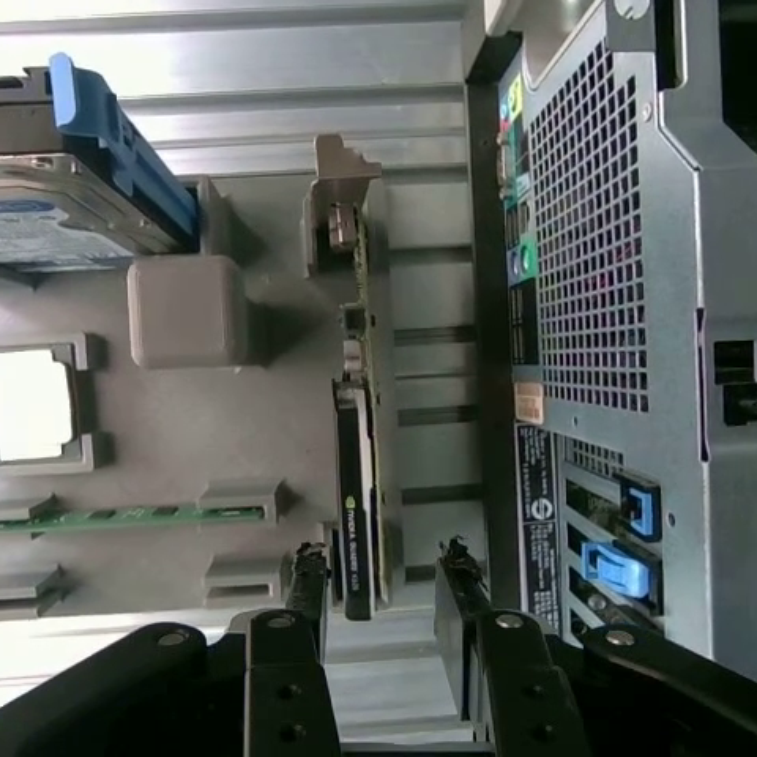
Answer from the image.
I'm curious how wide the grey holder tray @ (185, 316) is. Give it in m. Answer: The grey holder tray @ (185, 316): about 0.03 m.
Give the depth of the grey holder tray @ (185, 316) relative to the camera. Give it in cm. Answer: That's 16 cm.
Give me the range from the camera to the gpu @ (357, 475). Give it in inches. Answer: 9 in.
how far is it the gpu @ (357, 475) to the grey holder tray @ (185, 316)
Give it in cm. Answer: Around 10 cm, point to point.
